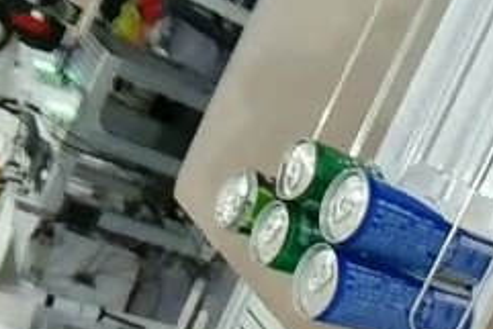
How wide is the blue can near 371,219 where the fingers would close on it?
2.0 in
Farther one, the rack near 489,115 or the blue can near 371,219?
The rack
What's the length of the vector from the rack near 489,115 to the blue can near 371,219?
7.2 in
